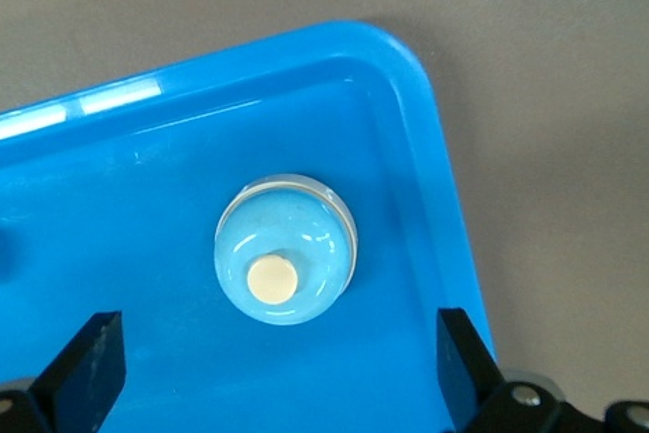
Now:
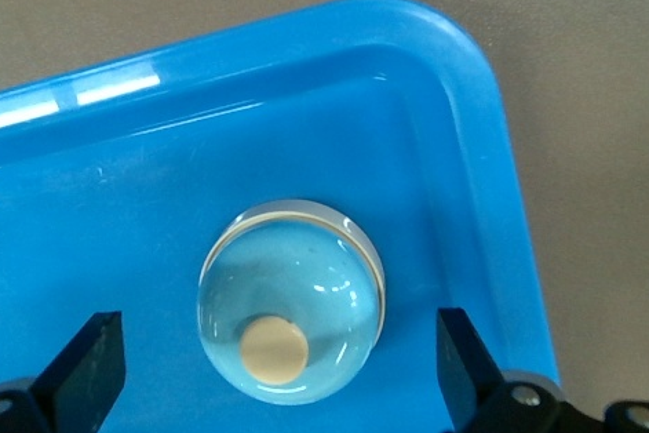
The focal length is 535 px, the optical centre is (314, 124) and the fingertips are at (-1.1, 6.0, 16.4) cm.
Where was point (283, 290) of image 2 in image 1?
[278, 237]
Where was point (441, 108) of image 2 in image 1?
[392, 103]
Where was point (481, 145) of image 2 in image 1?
[421, 130]
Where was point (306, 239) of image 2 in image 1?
[295, 200]
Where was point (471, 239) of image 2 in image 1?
[417, 200]
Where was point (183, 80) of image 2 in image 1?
[199, 85]
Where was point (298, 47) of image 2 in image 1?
[286, 59]
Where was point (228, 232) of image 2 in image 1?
[236, 198]
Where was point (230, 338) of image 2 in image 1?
[240, 274]
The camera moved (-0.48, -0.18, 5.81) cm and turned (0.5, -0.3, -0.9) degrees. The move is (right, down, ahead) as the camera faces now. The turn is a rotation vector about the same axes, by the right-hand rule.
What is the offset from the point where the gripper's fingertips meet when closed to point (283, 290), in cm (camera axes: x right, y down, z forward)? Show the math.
In image 1: (278, 237)
Lens distortion: small
Without the rotation = (278, 237) rotated by (-0.5, 0.3, 0.9) degrees = (279, 241)
Parallax in y = 241 - 290 = -49 px
Pixels from centre = 241 - 124 = 117 px
Depth = (focal length × move down - pixels from centre × move ahead) / parallax = (535 × (-0.18) - 117 × 5.81) / (-49) = (-96.3 - 679.77) / (-49) = -776.07 / (-49) = 15.8 cm
Right of the camera = (x - centre x) × depth / focal length = (283 - 314) × 15.8 / 535 = -0.9 cm
Down from the camera = (y - centre y) × depth / focal length = (290 - 124) × 15.8 / 535 = 4.9 cm
From the fingertips = (right, down, depth) - fingertips = (-0.9, 4.9, 15.8) - (-1.1, 6.0, 16.4) = (0.2, -1.1, -0.6) cm
Would the fingertips close on that exact spot? maybe
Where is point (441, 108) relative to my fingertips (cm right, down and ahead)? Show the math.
In image 1: (392, 103)
Lens distortion: small
Without the rotation = (392, 103) rotated by (-0.5, 0.3, 0.9) degrees = (395, 109)
Parallax in x = 395 - 441 = -46 px
Pixels from centre = 395 - 314 = 81 px
Depth = (focal length × move right - pixels from centre × move ahead) / parallax = (535 × (-0.48) - 81 × 5.81) / (-46) = (-256.8 - 470.61) / (-46) = -727.41 / (-46) = 15.8 cm
Right of the camera = (x - centre x) × depth / focal length = (441 - 314) × 15.8 / 535 = 3.8 cm
Down from the camera = (y - centre y) × depth / focal length = (108 - 124) × 15.8 / 535 = -0.5 cm
From the fingertips = (right, down, depth) - fingertips = (3.8, -0.5, 15.8) - (-1.1, 6.0, 16.4) = (4.9, -6.5, -0.6) cm
Would the fingertips close on that exact spot? no
